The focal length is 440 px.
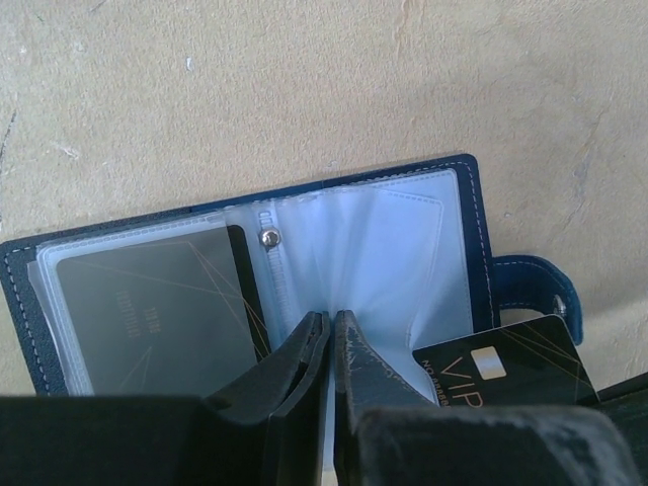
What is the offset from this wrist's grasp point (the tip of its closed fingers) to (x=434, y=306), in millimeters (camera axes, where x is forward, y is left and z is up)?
(2, -36, 4)

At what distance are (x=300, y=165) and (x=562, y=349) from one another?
10.2 cm

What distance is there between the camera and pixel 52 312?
13.3 cm

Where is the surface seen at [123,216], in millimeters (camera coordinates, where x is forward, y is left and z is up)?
(144, 64, 9)

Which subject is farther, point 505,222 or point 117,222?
point 505,222

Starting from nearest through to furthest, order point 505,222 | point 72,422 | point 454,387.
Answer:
1. point 72,422
2. point 454,387
3. point 505,222

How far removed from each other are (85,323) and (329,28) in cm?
12.0

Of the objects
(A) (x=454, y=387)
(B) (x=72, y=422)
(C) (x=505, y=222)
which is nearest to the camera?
(B) (x=72, y=422)

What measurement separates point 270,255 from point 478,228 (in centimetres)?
7.6

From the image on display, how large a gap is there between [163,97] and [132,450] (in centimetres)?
13.1

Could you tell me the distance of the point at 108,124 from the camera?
0.459 ft

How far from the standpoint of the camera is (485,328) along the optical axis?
0.16 metres

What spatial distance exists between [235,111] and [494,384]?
0.396 ft

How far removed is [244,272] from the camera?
13.9 cm

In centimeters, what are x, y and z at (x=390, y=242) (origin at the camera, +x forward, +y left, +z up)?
(14.5, -2.3, 0.0)

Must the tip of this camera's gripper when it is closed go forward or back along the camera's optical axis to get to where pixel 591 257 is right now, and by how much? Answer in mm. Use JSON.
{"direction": "forward", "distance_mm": 24}

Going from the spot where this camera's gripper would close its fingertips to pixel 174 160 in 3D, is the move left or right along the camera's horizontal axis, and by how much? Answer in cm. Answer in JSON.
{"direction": "left", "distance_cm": 5.1}

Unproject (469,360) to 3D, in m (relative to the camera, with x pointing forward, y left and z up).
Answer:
(0.136, -0.047, -0.038)

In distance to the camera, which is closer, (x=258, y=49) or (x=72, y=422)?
(x=72, y=422)

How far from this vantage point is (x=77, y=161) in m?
0.14

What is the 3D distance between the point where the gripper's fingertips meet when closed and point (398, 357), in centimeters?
2.7

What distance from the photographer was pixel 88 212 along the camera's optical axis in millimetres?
143

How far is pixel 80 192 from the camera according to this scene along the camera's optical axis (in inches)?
5.56

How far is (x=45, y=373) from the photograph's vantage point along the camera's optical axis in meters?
0.14

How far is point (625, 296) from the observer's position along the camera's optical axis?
177 mm

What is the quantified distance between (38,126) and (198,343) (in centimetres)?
8.2

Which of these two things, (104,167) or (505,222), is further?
(505,222)
